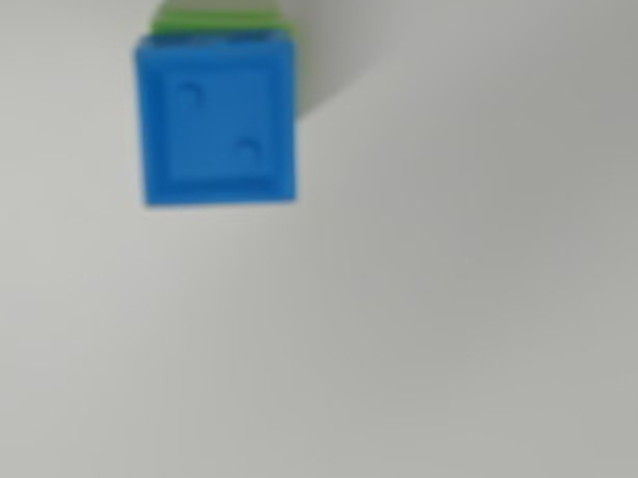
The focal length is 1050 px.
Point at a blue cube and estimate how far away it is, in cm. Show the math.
Location: (213, 88)
Endpoints: (214, 34), (219, 203)
Apparent span = √((219 - 214)² + (203 - 34)²) = 169 px
True span ≈ 5.7 cm
Depth = focal length × true span / apparent span = 1050 × 5.7 / 169 = 35.4 cm
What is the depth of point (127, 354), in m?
0.498
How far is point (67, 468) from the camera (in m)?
0.518
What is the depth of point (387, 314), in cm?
48.9
